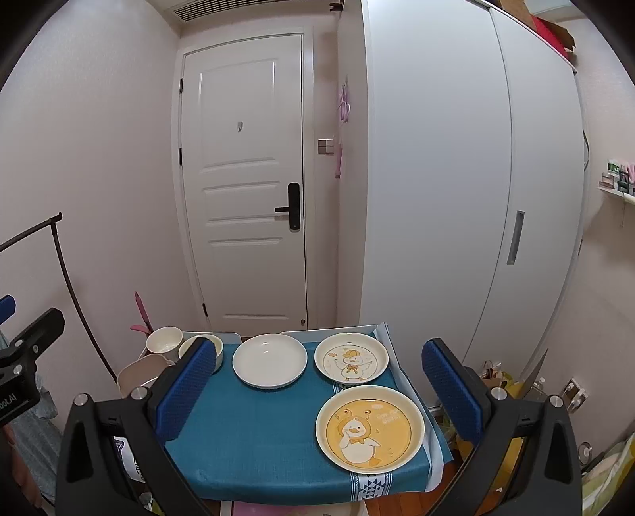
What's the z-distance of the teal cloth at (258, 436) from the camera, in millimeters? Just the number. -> 331
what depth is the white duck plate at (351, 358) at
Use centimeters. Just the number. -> 50.7
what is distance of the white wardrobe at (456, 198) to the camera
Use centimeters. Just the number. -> 53.8
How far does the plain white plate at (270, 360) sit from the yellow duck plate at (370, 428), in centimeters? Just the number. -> 25.9
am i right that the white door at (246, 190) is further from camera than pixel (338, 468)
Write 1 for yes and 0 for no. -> 1
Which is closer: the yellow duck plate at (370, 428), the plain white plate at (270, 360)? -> yellow duck plate
